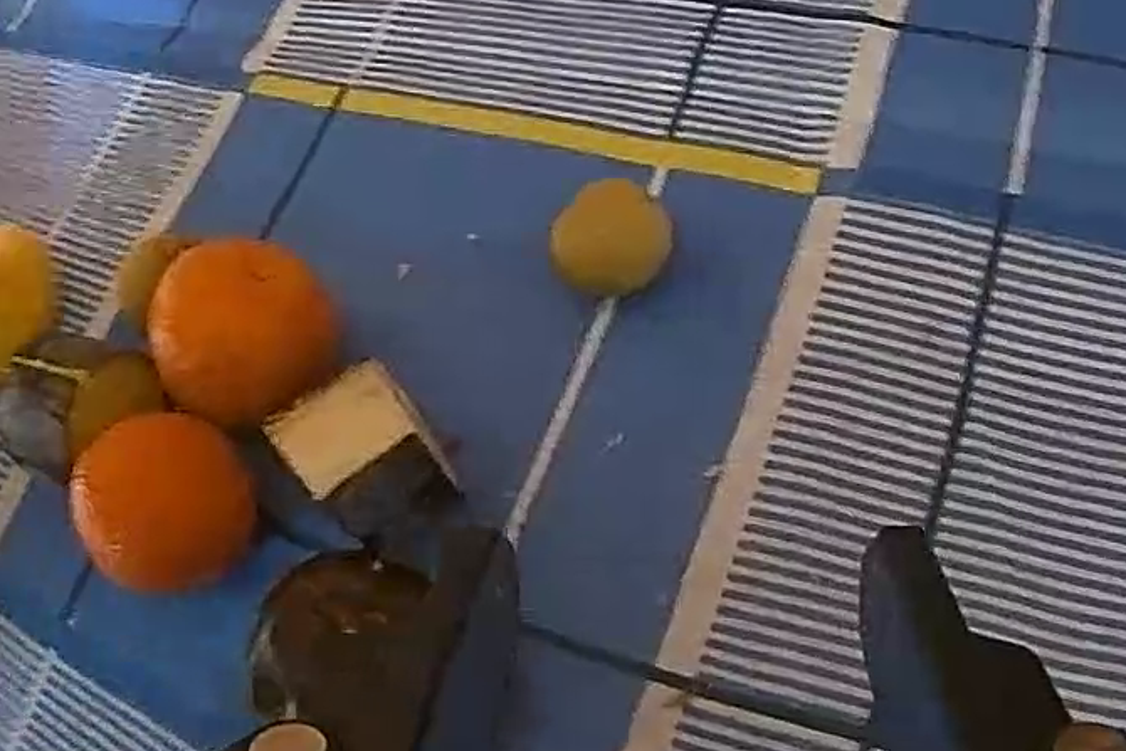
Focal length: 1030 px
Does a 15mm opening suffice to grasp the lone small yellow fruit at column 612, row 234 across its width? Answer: No.
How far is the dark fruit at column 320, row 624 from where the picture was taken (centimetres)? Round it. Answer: 17cm.
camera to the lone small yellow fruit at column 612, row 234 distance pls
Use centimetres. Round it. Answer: 21cm.
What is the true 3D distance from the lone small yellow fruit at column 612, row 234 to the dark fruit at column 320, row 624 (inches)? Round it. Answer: 4in.
